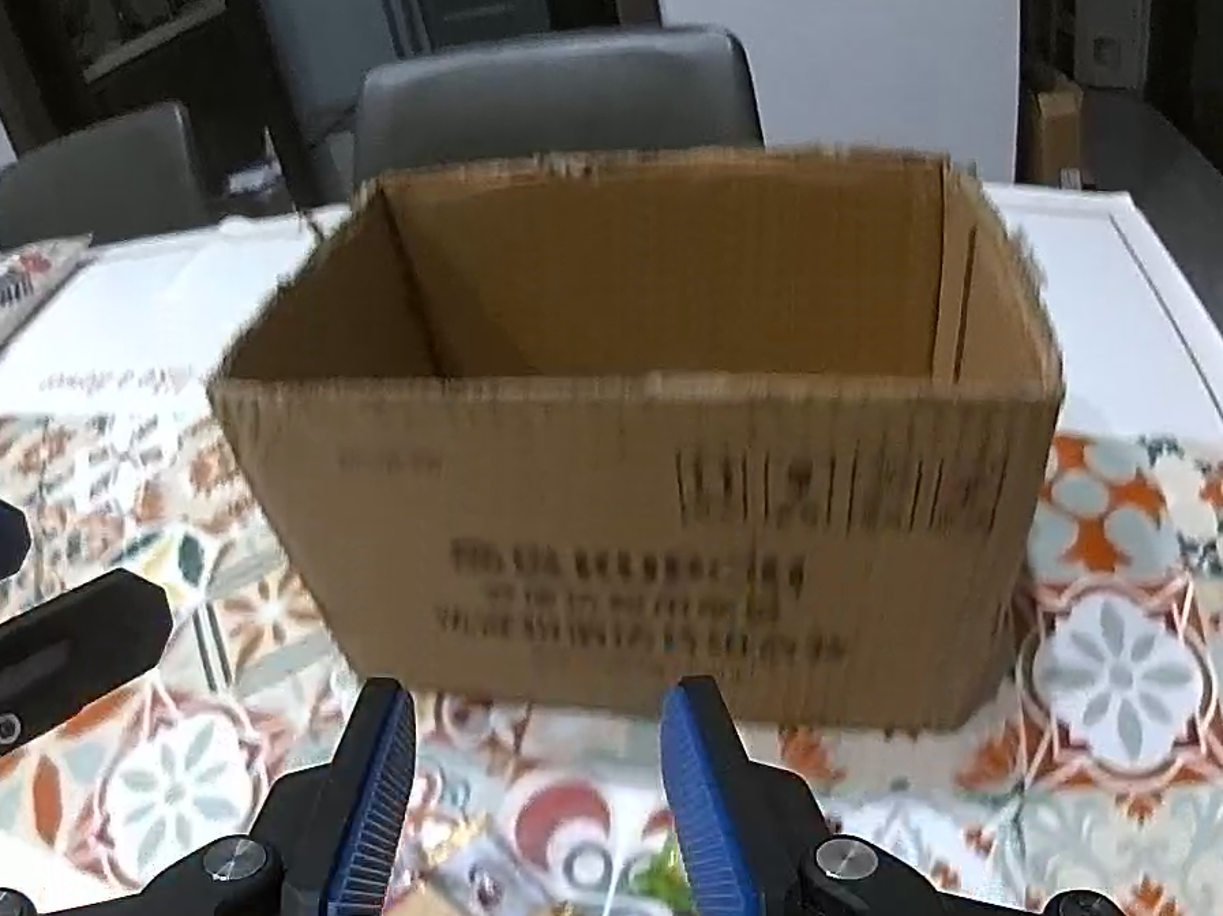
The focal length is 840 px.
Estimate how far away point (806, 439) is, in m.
0.187
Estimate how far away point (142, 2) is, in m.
2.552
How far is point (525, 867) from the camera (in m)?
0.260
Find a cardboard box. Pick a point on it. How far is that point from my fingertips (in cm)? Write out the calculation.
Where the fingertips would meet: pixel (544, 705), depth ≈ 12.9 cm
Cardboard box: pixel (596, 430), depth ≈ 20.0 cm
Ahead = object depth - fingertip depth = 20.0 - 12.9 = 7.1 cm
Right of the fingertips ≈ 1.3 cm
Down from the fingertips ≈ -4.7 cm
Straight-line distance = √(ahead² + right² + down²) = √(7.1² + 1.3² + (-4.7)²) = 8.6 cm
